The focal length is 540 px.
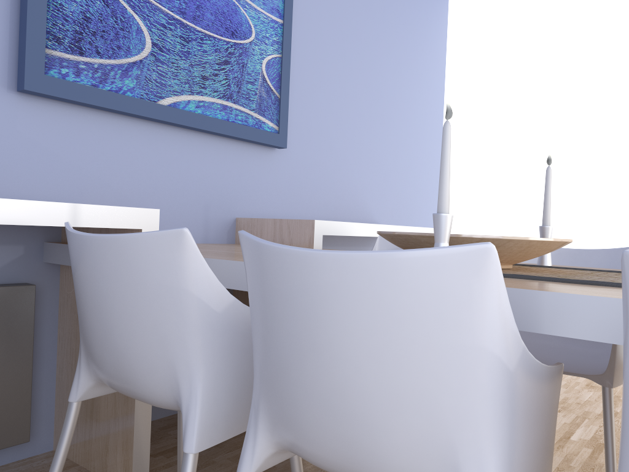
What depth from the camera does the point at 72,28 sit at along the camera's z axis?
5.91 ft

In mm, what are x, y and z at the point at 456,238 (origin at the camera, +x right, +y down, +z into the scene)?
(319, 6, 1229)

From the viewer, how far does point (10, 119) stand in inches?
67.9

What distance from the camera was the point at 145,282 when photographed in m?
1.04

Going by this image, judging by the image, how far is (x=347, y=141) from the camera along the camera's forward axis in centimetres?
322

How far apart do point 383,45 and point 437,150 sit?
3.35 ft

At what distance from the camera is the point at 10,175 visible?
1732mm

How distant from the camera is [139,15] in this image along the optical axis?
6.56 ft

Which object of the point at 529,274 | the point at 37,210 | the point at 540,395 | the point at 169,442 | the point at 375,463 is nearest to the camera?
the point at 375,463

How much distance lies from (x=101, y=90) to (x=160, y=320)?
116cm

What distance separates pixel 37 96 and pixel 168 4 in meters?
0.64

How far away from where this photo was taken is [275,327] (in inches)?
33.0

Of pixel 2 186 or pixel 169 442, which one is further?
pixel 169 442

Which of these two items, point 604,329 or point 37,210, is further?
point 37,210

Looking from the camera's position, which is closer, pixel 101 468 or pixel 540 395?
pixel 540 395

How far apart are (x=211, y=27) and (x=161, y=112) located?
0.46 m

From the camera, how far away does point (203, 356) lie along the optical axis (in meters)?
1.06

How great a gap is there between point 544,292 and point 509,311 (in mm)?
182

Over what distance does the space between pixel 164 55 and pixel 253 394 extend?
1566mm

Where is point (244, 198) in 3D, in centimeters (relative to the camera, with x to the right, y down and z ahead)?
(-33, -17, 256)

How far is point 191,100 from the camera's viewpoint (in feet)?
7.24

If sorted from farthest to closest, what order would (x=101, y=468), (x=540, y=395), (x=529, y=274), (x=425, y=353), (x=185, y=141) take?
1. (x=185, y=141)
2. (x=101, y=468)
3. (x=529, y=274)
4. (x=540, y=395)
5. (x=425, y=353)

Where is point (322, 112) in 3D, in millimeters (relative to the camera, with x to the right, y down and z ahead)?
(42, -684, 3009)
